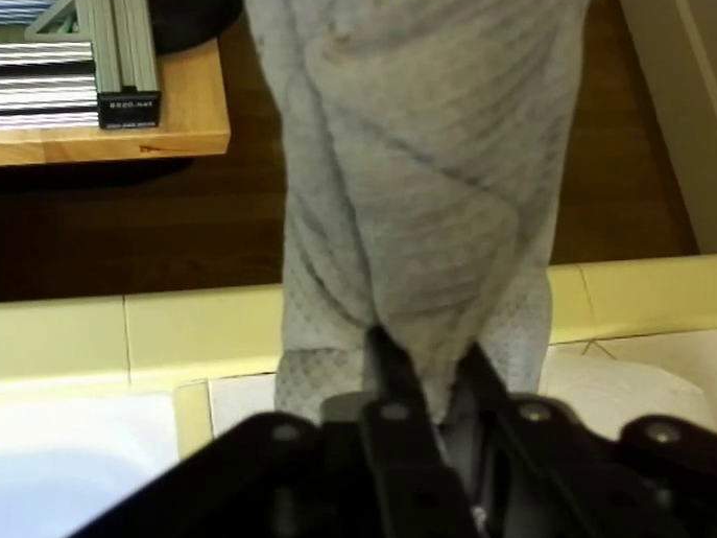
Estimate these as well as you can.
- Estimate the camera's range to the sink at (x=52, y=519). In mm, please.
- 501 mm
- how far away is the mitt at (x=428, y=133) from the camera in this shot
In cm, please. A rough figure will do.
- 12 cm
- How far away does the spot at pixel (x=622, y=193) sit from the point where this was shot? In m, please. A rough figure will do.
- 1.54 m
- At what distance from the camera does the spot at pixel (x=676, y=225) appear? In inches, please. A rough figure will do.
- 61 in
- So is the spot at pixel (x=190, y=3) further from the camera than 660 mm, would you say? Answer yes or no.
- no
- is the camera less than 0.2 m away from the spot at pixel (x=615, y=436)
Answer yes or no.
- no
